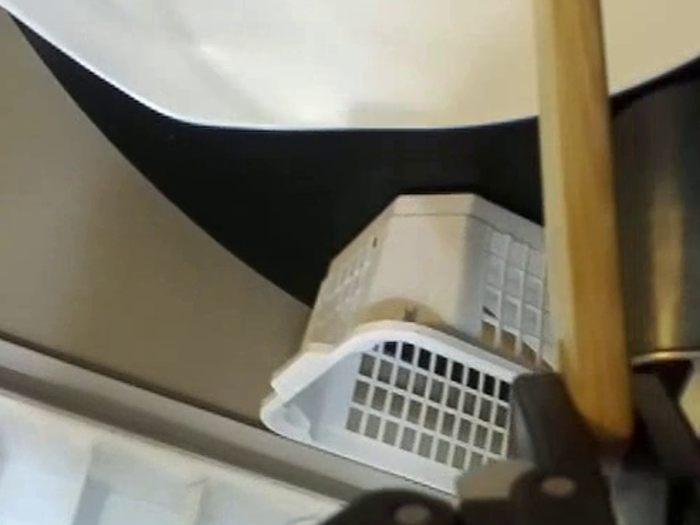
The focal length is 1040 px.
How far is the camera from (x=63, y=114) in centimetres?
76.1

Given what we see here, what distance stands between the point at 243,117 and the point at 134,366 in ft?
1.428

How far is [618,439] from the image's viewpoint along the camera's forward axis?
0.151m

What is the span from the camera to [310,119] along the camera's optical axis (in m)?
0.343

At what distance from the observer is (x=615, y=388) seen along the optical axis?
15.4 centimetres

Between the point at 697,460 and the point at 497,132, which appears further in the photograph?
the point at 497,132

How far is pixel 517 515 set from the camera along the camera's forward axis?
4.70 inches

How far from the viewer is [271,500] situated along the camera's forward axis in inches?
29.30

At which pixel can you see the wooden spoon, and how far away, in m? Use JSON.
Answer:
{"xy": [572, 97], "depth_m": 0.166}

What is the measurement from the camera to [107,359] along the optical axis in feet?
2.431

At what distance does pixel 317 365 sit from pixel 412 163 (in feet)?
0.414

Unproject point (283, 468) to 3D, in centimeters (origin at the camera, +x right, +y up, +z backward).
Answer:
(-4.8, -15.1, -75.4)

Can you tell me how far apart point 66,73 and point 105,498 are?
320 millimetres

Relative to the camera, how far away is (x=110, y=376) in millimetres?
739

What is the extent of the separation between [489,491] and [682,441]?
28 mm

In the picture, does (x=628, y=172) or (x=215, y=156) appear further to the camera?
(x=215, y=156)

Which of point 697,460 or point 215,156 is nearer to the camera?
point 697,460

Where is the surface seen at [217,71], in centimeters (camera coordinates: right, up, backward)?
(-4.2, 6.1, -34.4)
